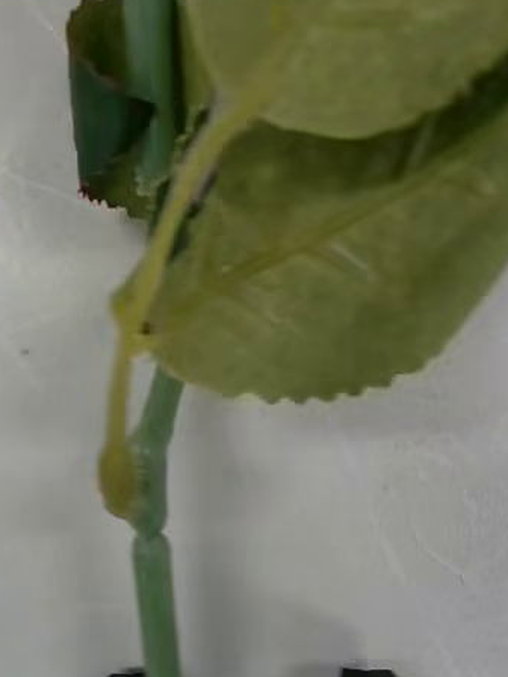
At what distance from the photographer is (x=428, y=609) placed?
3.82 inches

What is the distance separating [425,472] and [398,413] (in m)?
0.01

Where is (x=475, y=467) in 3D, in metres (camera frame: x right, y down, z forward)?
(0.036, 0.021, 0.095)

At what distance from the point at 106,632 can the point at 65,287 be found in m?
0.06

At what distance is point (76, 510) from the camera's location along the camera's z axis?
93mm

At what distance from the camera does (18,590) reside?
0.09m

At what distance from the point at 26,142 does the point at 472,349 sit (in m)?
0.07

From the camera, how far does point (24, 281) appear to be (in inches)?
3.51

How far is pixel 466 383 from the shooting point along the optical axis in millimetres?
94

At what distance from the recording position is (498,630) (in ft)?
0.32

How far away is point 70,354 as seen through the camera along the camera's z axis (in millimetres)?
90

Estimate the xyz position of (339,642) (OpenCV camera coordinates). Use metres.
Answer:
(0.015, 0.052, 0.097)

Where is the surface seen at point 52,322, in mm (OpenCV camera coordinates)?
(-31, -2, 90)

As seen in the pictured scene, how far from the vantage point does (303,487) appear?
3.70 inches

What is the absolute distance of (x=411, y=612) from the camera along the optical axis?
0.10 m

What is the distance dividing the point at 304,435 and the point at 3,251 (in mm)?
54
